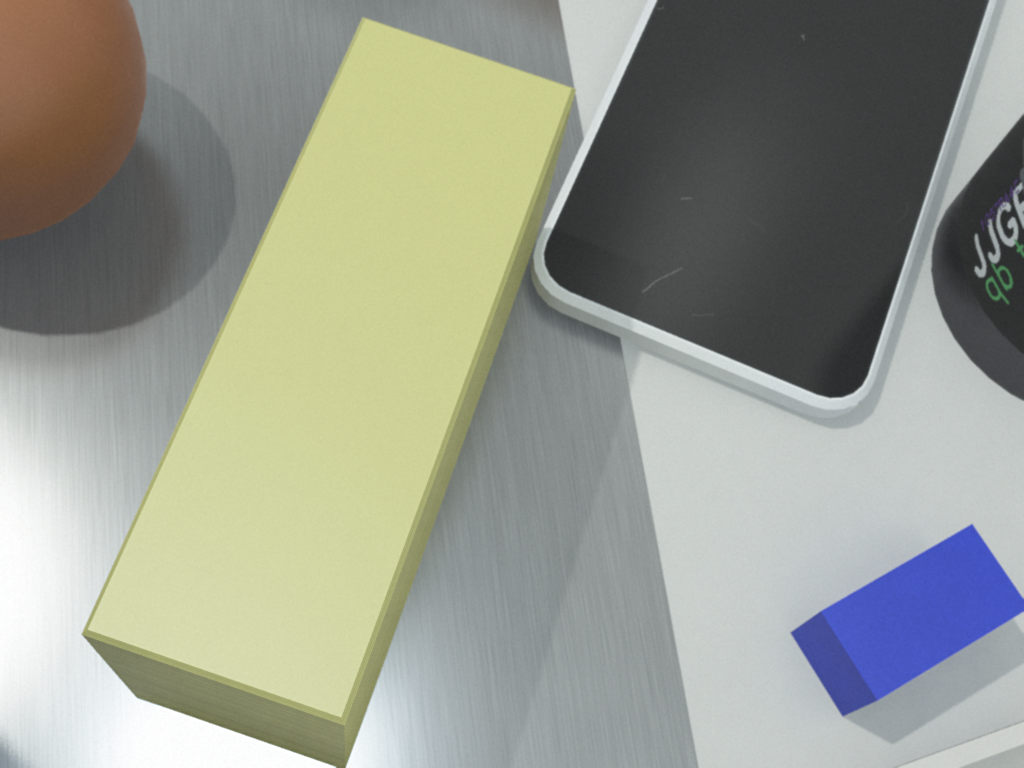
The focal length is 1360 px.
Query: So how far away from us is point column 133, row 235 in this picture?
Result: 28.9 cm.
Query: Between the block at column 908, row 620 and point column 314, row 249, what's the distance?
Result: Roughly 13.0 cm.
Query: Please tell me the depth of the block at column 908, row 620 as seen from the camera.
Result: That's 25.6 cm.
